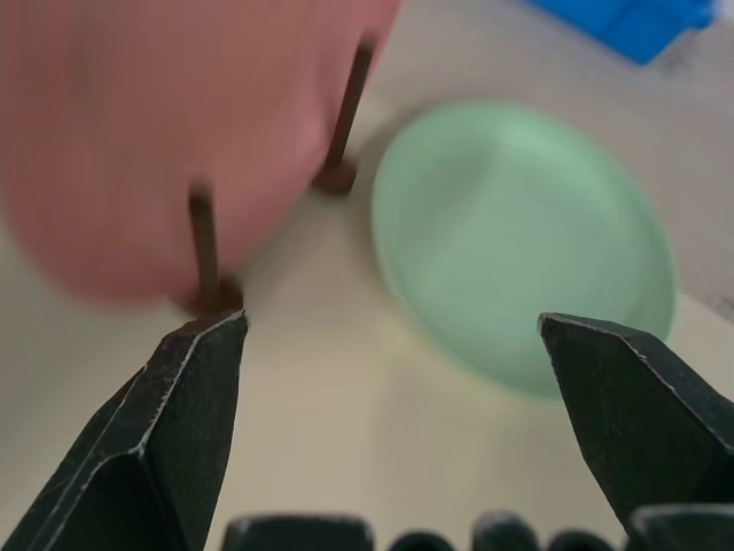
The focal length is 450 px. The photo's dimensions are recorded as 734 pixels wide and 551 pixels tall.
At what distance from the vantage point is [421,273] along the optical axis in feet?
0.834

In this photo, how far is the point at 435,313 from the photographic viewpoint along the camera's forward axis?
244mm

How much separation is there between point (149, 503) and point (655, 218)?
353 mm

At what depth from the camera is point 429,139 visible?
0.293m

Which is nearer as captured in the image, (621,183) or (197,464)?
(197,464)

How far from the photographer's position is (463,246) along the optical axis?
26.8 cm

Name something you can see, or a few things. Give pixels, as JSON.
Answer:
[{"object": "green plate", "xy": [515, 242]}]

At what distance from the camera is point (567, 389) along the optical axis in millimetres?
92

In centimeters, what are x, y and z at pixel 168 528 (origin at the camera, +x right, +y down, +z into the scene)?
(-2.7, 3.6, 6.3)

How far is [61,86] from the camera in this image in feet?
0.363

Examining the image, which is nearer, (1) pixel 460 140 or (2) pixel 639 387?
(2) pixel 639 387

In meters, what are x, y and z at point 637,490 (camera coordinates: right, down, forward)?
(0.044, 0.034, 0.071)

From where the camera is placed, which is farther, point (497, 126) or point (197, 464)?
point (497, 126)

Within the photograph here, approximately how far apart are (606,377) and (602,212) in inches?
10.66

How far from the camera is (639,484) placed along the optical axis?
0.071m

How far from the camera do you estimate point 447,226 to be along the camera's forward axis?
27.1 cm

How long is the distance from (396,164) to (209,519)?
231 mm
